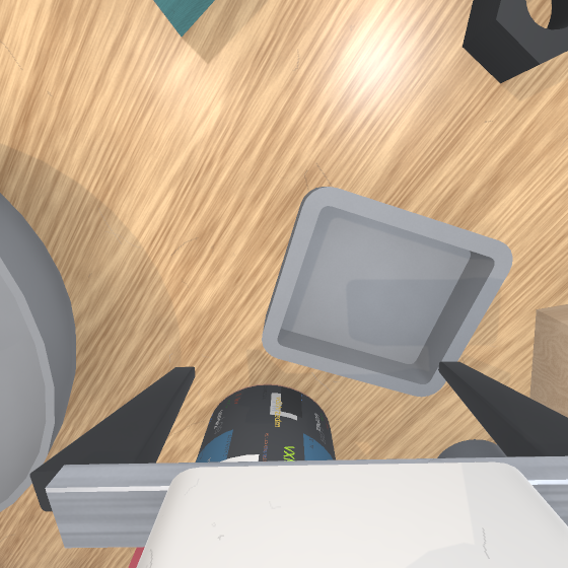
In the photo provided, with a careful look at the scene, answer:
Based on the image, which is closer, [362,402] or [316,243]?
[316,243]

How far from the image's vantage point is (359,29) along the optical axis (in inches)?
4.55

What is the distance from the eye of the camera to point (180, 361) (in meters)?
0.166

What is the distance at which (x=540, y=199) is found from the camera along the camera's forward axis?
13.5 cm

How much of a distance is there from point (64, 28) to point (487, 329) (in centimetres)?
23.8

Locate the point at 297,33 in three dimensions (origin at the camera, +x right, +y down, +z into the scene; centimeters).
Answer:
(0.5, -10.0, 11.6)

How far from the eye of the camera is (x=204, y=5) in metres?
0.111

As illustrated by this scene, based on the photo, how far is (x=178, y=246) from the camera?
5.69 inches

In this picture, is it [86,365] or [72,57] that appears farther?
[86,365]

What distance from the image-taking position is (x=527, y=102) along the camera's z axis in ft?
0.402

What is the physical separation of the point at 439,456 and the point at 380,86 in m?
0.209

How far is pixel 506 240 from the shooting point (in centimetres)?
14.1

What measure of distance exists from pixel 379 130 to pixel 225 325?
12.0 cm

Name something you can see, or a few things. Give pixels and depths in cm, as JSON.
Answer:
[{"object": "tray", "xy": [379, 291], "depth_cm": 14.7}, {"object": "nut", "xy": [513, 37], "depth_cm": 9.9}]

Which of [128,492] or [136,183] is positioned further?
[136,183]

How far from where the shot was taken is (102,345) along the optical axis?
0.535ft

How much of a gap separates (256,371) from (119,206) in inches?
4.38

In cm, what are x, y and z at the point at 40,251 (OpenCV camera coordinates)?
(-8.9, -1.2, 10.6)
